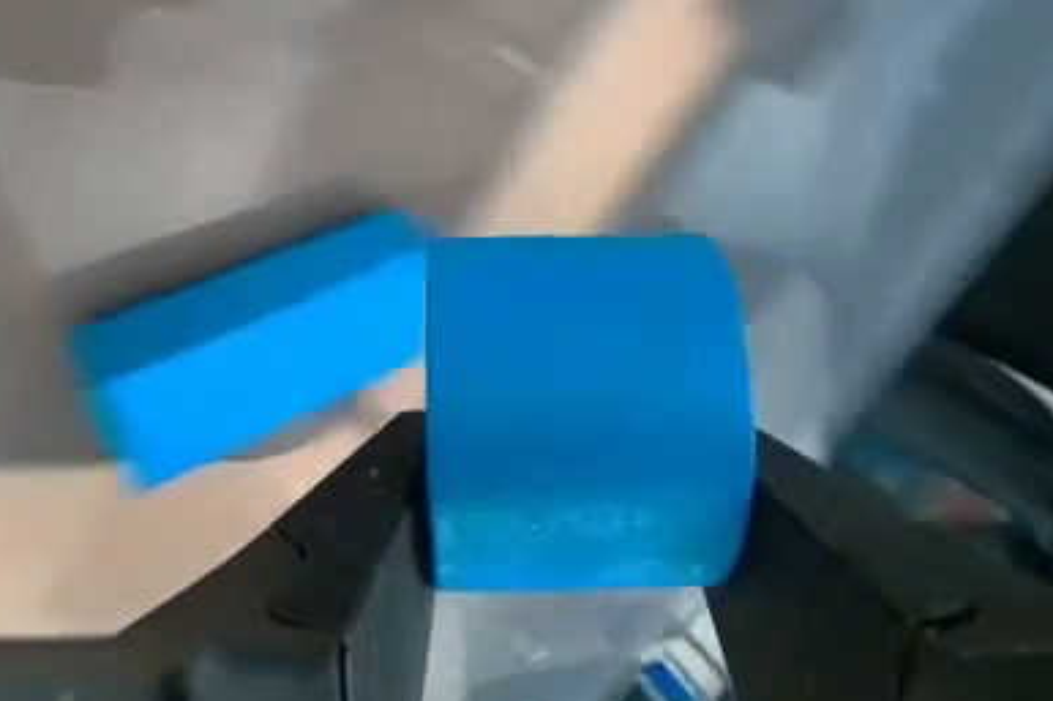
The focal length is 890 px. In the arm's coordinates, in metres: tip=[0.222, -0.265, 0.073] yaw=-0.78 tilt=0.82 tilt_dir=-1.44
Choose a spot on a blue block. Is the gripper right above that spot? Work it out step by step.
Blue block: at (244, 350)
Going straight down, the gripper lands at: (320, 236)
Offset right in the picture: about -0.020 m
Offset up in the picture: about -0.007 m
Picture right, in the arm's axes = (cos(yaw), sin(yaw)) = (cos(-0.78), sin(-0.78)) = (0.711, -0.703)
Picture up, in the arm's axes = (-sin(yaw), cos(yaw)) = (0.703, 0.711)
Move = offset right * picture right + offset up * picture up = -0.020 * (0.711, -0.703) + (-0.007) * (0.703, 0.711) = (-0.019, 0.009) m
Goal = tip + move = (0.222, -0.265) + (-0.019, 0.009) = (0.203, -0.256) m
Length of the move = sqrt((-0.019)^2 + 0.009^2) = 0.021 m
Lined up (within 0.02 m)? 0.021 >= 0.02, so no
